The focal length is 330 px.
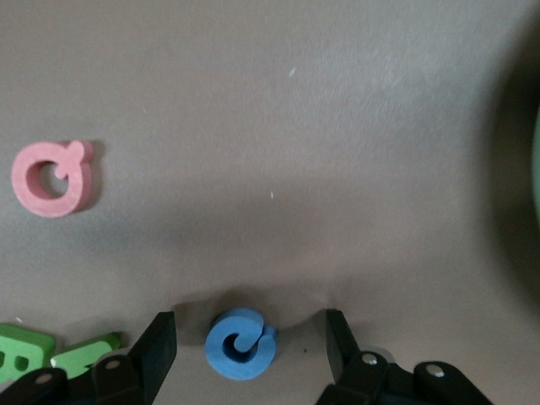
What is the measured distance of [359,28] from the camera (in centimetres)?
13.4

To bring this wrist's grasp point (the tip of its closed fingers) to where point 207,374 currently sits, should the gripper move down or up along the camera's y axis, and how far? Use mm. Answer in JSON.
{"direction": "down", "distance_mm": 23}

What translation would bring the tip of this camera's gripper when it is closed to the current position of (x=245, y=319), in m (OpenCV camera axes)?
(-0.001, -0.008, -0.018)

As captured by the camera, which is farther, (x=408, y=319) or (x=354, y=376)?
(x=408, y=319)

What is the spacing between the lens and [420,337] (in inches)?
5.91

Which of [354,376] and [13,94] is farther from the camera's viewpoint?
[13,94]

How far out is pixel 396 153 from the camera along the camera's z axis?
0.458 ft

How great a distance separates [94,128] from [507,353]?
0.213 meters

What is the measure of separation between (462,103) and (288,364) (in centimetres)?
14.0

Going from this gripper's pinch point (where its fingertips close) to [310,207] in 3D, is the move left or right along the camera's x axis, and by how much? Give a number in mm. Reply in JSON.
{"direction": "right", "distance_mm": 28}

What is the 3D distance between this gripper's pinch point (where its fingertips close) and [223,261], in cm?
3.8

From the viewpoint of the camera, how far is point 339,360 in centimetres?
12.2

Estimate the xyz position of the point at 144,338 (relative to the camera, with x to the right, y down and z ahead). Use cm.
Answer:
(-5.0, 5.3, 12.8)

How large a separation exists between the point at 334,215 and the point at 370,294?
0.041 metres

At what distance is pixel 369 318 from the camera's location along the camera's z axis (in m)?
0.150

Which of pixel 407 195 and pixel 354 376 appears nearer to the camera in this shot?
pixel 354 376

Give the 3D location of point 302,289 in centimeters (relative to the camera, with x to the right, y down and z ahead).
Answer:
(1.4, 3.9, 15.0)

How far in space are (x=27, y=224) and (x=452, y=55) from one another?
202 mm

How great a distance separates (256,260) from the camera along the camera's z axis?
14.9cm

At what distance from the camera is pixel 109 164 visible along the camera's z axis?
146mm

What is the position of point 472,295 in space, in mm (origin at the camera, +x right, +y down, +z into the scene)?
(91, 41, 146)

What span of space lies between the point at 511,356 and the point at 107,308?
190 mm

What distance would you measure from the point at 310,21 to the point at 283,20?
11 mm

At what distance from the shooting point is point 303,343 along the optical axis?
0.502 ft

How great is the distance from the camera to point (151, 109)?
141mm
